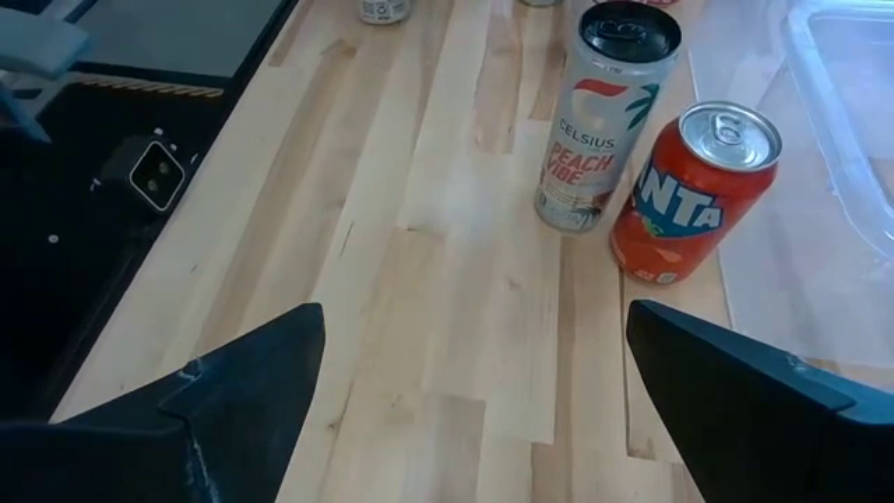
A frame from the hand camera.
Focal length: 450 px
### Please say if the can near (708, 172) is on the left or right of the tool.
right

### Looking through the gripper camera, what's the vertical distance between the gripper's aim line and the can near (708, 172)?
0.011 metres up

### How far ahead of the fingertips is the can near (708, 172), measured along the gripper's pointing direction?
approximately 0.141 metres

